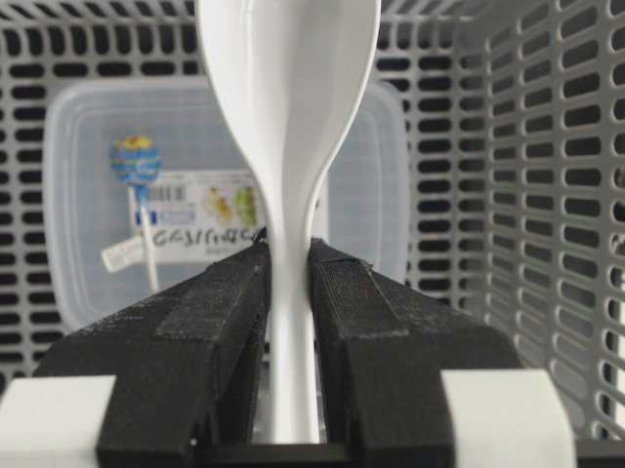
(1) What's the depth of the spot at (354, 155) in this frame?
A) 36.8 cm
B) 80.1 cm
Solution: A
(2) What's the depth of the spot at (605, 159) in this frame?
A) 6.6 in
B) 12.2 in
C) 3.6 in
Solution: B
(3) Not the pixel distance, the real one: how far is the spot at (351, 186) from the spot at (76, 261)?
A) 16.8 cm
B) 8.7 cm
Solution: A
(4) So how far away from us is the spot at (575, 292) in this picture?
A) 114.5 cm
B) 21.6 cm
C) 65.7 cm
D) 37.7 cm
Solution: D
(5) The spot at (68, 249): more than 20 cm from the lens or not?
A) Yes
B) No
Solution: A
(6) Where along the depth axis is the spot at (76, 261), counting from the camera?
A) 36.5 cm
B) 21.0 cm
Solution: A
